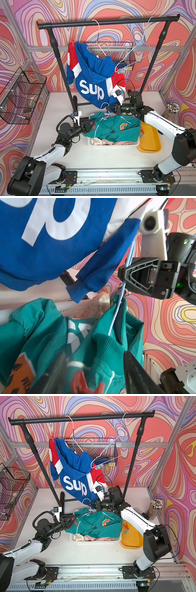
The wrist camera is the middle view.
<question>Along the approach direction, how far must the gripper still advance to reach the teal jacket at (41, 333), in millimetres? No need to be exact.</question>
<answer>~61 millimetres</answer>
<question>How far should you strafe to line up with the teal jacket at (41, 333), in millimetres? No need to be exact.</question>
<answer>79 millimetres to the left</answer>
